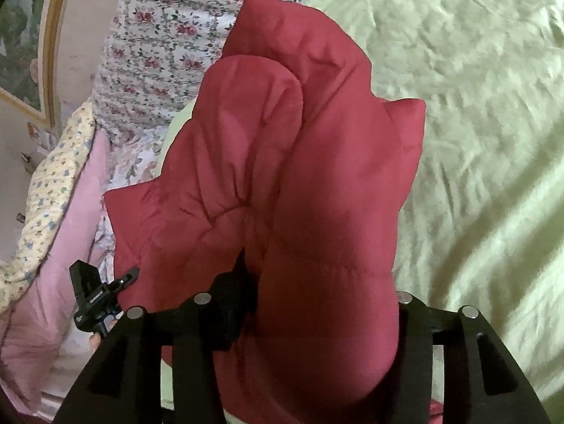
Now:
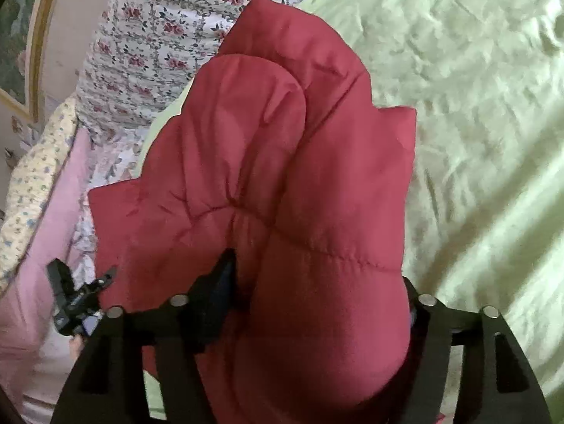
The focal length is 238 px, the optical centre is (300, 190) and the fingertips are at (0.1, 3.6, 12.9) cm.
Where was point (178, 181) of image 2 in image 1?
[193, 183]
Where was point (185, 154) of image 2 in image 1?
[197, 155]
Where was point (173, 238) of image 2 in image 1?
[194, 239]
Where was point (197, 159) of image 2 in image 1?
[208, 161]
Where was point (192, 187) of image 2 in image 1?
[206, 189]
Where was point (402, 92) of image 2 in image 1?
[417, 87]
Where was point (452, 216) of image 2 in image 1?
[467, 210]
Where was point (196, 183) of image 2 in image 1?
[210, 185]
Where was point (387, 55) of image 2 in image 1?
[401, 50]
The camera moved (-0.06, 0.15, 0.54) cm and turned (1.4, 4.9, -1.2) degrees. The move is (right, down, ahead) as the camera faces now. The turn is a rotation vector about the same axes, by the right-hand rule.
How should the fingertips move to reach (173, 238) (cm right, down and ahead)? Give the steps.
In image 1: (194, 239)
Lens distortion: too large to triangulate
Estimated depth ≈ 14.2 cm
Right of the camera ≈ -8.5 cm
Down from the camera ≈ 3.3 cm
From the fingertips = (right, down, depth) - fingertips = (-8.5, 3.3, 14.2) - (0.1, 3.6, 12.9) = (-8.6, -0.3, 1.3) cm
Between the fingers? no
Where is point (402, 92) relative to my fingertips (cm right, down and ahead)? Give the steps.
In image 1: (417, 87)
Lens distortion: too large to triangulate
Estimated depth ≈ 18.4 cm
Right of the camera ≈ 9.1 cm
Down from the camera ≈ -8.7 cm
From the fingertips = (right, down, depth) - fingertips = (9.1, -8.7, 18.4) - (0.1, 3.6, 12.9) = (9.0, -12.3, 5.5) cm
Between the fingers? no
